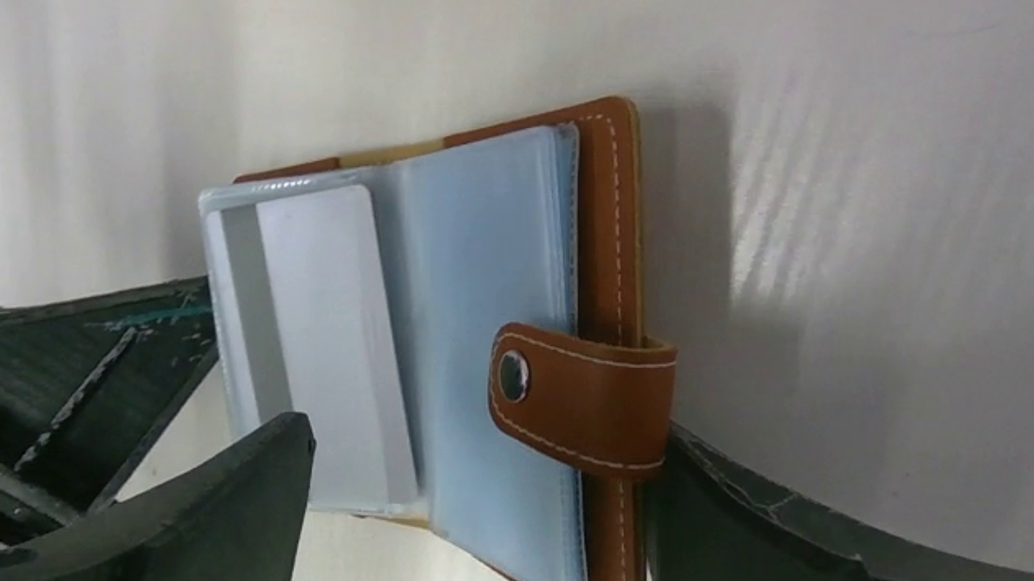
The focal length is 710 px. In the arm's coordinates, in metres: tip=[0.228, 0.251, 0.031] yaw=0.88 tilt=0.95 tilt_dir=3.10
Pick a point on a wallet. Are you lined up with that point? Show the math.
Wallet: at (578, 399)
Going straight down, the gripper lands at: (480, 419)
Offset right in the picture ≈ 0.034 m
Offset up in the picture ≈ 0.014 m
Picture right, in the arm's axes = (cos(yaw), sin(yaw)) = (cos(0.88), sin(0.88)) = (0.637, 0.771)
Picture up, in the arm's axes = (-sin(yaw), cos(yaw)) = (-0.771, 0.637)
Move = offset right × picture right + offset up × picture up = 0.034 × (0.637, 0.771) + 0.014 × (-0.771, 0.637) = (0.011, 0.035) m
Goal = tip + move = (0.228, 0.251) + (0.011, 0.035) = (0.239, 0.286) m
Length of the move = √(0.011² + 0.035²) = 0.037 m
Lined up (within 0.02 m)? 0.037 ≥ 0.02, so no
